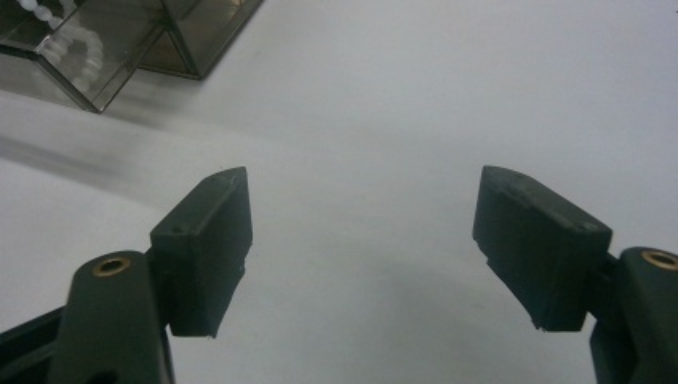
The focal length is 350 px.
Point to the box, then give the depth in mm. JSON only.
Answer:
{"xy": [120, 40], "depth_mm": 147}

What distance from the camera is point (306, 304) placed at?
0.14m

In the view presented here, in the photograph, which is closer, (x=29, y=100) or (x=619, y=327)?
(x=619, y=327)

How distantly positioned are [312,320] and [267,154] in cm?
8.2

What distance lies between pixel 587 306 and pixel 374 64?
0.16 m

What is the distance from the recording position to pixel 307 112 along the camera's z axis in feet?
0.60

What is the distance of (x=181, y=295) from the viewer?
0.231 ft

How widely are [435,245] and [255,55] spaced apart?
5.99 inches

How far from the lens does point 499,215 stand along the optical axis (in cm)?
8.9

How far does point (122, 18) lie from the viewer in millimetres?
145

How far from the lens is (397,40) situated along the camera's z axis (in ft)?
0.69

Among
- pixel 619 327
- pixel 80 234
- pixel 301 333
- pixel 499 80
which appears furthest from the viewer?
pixel 499 80

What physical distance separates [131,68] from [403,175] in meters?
0.13

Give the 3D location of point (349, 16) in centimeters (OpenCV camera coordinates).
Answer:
(0.7, -11.3, 22.3)

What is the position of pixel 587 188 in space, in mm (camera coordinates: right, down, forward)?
(112, -2, 155)

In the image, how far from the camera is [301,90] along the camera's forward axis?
0.19 meters

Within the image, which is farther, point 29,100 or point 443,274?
point 29,100

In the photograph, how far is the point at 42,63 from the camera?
0.393 feet
